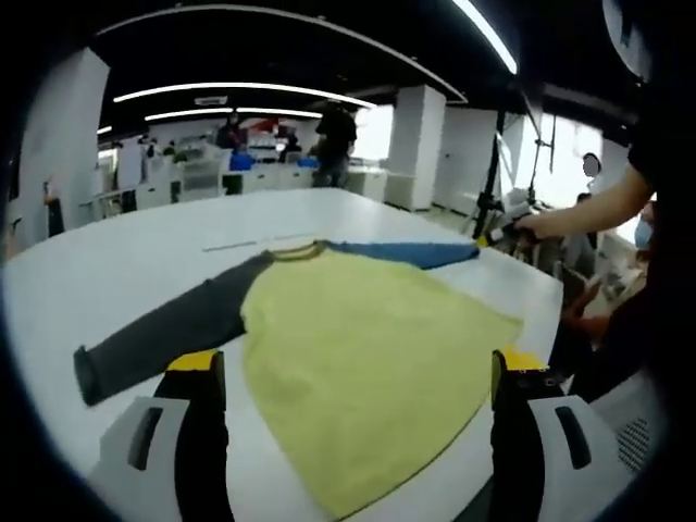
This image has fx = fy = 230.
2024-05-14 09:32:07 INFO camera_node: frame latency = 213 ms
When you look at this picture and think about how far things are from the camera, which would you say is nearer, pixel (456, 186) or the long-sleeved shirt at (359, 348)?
long-sleeved shirt at (359, 348)

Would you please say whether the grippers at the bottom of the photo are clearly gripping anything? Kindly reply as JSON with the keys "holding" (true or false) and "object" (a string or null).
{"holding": false, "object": null}

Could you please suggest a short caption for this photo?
Colourful shirt spread on a white table

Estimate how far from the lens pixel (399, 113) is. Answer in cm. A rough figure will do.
408

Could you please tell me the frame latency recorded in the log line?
213 ms

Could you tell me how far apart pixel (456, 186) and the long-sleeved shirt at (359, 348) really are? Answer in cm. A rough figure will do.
518

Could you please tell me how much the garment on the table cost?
I'm sorry, but the garment's price can't be told from this photo.

